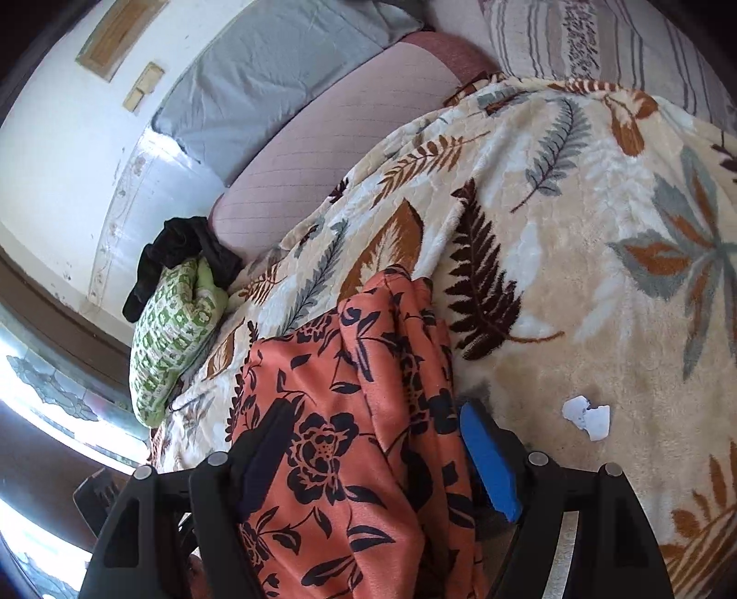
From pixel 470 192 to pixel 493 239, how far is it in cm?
6.9

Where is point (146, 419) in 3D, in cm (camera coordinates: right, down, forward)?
(-66.4, 27.6, 59.7)

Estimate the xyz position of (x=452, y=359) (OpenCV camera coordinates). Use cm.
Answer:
(5.6, 2.4, 19.5)

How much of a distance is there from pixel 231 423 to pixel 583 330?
44.8cm

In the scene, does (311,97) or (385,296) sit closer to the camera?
(385,296)

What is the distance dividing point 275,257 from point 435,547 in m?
0.578

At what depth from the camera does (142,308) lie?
59.3cm

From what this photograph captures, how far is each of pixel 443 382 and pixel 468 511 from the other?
74 mm

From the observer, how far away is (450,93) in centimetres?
38.3

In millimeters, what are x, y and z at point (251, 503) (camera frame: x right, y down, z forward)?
(-36, 53, 66)

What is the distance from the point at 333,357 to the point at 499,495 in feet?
0.472

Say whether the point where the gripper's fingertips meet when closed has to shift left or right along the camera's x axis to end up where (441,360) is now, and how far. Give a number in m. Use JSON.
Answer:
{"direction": "right", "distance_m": 0.042}

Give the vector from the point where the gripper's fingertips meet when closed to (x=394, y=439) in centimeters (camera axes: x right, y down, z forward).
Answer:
(0.9, 2.2, 0.7)

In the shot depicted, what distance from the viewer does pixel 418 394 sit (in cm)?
15.8

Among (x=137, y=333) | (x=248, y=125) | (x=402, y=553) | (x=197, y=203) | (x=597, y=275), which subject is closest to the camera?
(x=402, y=553)

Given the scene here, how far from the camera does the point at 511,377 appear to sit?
0.533ft

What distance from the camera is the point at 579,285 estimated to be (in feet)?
0.499

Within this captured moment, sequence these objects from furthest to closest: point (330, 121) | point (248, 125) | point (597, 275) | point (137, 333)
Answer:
point (137, 333)
point (248, 125)
point (330, 121)
point (597, 275)

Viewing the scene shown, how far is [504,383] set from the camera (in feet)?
0.538

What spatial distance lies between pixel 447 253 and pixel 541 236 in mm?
93

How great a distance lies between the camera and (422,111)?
0.410 meters

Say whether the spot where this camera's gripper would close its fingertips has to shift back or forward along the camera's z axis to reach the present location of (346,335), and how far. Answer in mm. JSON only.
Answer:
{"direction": "forward", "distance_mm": 64}

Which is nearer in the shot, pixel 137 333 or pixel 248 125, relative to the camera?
pixel 248 125

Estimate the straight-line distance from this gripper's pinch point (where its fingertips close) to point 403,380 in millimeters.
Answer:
39

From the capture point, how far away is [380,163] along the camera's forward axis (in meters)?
0.448

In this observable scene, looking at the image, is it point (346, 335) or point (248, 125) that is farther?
point (248, 125)

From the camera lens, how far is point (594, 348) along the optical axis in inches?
5.09
